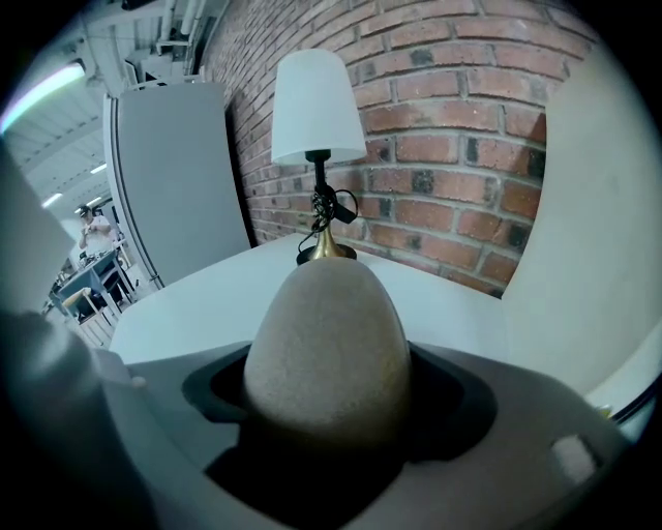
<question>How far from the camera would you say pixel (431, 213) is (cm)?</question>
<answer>It's roughly 25.2 cm from the lens.</answer>
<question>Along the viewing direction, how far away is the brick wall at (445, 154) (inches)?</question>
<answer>It's 7.5 in away.</answer>
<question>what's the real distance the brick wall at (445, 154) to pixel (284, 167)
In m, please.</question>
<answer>That's roughly 0.462 m.</answer>
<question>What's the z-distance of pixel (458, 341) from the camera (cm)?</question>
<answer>Its depth is about 16.3 cm.</answer>
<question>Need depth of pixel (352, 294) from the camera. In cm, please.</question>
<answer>8.5 cm or so.</answer>
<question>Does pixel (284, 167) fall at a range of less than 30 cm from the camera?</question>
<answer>no</answer>
